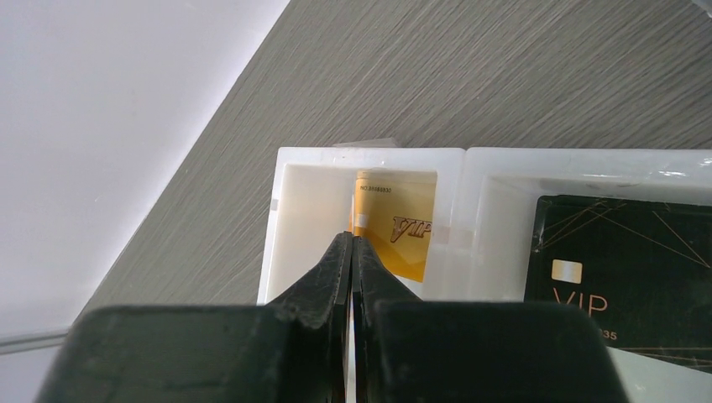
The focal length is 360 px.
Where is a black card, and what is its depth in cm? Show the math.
Pixel: (621, 260)
Opposite edges: (616, 346), (629, 201)
Span in pixels = √((629 - 616)² + (346 - 201)²) = 146 px
Real span ≈ 5.6 cm
Depth = focal length × real span / span in pixels = 360 × 5.6 / 146 = 13.8 cm
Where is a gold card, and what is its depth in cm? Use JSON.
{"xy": [403, 231], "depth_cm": 21.4}
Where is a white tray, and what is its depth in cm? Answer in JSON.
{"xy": [361, 155], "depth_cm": 17.7}
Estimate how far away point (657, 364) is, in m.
0.154
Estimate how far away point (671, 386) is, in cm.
15.1
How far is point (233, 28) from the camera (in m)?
0.384
